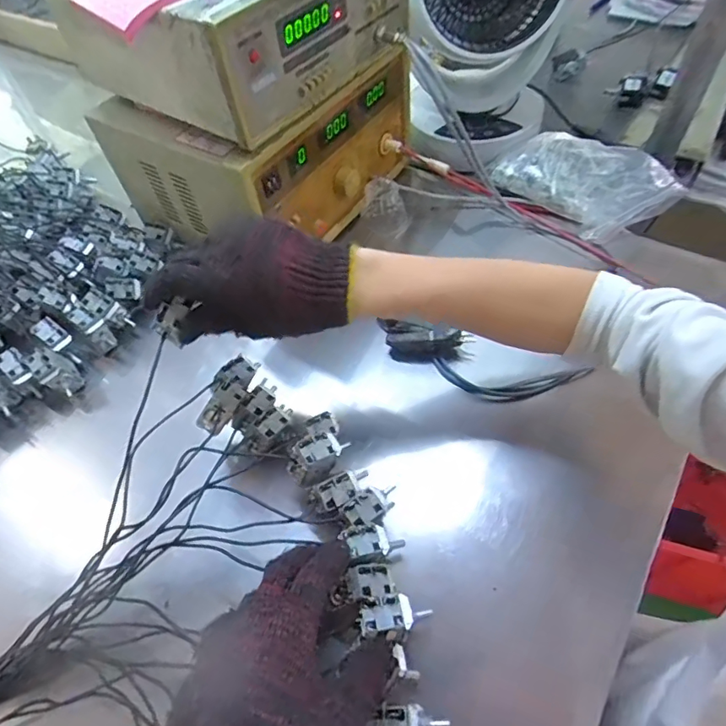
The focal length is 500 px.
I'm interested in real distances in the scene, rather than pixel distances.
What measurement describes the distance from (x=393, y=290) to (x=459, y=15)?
1.790 ft

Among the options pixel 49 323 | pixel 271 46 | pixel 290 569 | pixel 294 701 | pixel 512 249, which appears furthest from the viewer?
pixel 512 249

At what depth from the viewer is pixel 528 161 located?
0.670 m

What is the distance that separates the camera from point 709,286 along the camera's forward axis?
62.2 cm

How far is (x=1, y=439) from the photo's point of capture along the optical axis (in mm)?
536

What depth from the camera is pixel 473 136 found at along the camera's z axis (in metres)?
0.699

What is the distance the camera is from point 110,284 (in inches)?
23.14

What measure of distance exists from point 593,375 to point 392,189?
13.47 inches

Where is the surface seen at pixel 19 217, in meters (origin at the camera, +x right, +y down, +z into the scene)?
(-0.471, -0.200, 0.684)

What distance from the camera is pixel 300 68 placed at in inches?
18.67

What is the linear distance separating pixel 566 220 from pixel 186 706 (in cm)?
64.1

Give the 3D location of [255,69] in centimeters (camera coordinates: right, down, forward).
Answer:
(-9.4, -25.5, 43.3)

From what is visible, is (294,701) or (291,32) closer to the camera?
(294,701)

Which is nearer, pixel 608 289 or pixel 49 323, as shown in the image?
pixel 608 289

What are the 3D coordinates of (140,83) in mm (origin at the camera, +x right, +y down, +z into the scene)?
(-224, -281, 501)

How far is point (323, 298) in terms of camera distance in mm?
385

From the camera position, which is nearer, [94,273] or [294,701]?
[294,701]

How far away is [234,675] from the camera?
0.906 ft

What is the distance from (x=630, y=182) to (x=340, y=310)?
470mm

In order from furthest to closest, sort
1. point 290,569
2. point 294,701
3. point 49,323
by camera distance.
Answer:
point 49,323
point 290,569
point 294,701

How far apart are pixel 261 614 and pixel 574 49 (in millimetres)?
998

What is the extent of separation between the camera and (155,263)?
607 mm

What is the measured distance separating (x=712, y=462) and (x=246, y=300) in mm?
346
